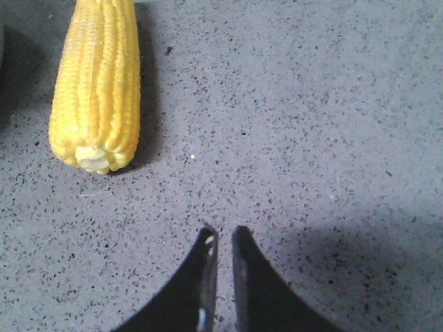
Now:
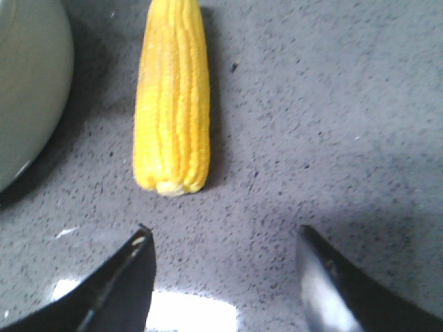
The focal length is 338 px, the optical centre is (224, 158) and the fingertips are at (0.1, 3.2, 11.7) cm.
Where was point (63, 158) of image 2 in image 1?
out of view
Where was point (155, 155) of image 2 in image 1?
[71, 115]
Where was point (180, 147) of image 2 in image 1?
[100, 106]
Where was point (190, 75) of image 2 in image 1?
[115, 43]
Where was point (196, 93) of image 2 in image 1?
[121, 59]
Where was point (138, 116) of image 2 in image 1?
[57, 84]
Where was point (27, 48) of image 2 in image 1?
out of view
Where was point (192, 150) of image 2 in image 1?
[115, 111]
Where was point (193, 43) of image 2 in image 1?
[121, 17]
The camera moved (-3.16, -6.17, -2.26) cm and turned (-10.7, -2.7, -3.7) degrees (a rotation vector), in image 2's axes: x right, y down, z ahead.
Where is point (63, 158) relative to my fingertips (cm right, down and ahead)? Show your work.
In image 1: out of view, so can't triangulate
Depth by eye ≈ 27.1 cm
Right of the camera = (x − centre x) × depth / focal length = (63 − 224) × 27.1 / 338 = -12.9 cm
Down from the camera = (y − centre y) × depth / focal length = (158 − 158) × 27.1 / 338 = 0.0 cm
Offset = (right, down, depth) − fingertips = (-12.9, 0.0, 27.1) − (0.1, 3.2, 11.7) = (-13.0, -3.2, 15.4) cm
If I closed now, would that point be between the fingertips? no
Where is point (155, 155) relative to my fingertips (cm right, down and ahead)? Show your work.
In image 1: (71, 115)
Lens distortion: small
With the camera's turn undone = (71, 115) rotated by (10.7, 2.7, 3.7) degrees = (89, 40)
Disparity in y = 40 − 155 = -115 px
Pixels from centre = 40 − 158 = -118 px
Depth = (focal length × move down − pixels from centre × move ahead) / disparity = (338 × (-6.17) − (-118) × (-2.26)) / (-115) = (-2085.46 − 266.68) / (-115) = -2352.14 / (-115) = 20.5 cm
Right of the camera = (x − centre x) × depth / focal length = (155 − 224) × 20.5 / 338 = -4.2 cm
Down from the camera = (y − centre y) × depth / focal length = (155 − 158) × 20.5 / 338 = -0.2 cm
Offset = (right, down, depth) − fingertips = (-4.2, -0.2, 20.5) − (0.1, 3.2, 11.7) = (-4.3, -3.4, 8.8) cm
If I closed now, would that point be between the fingertips? no
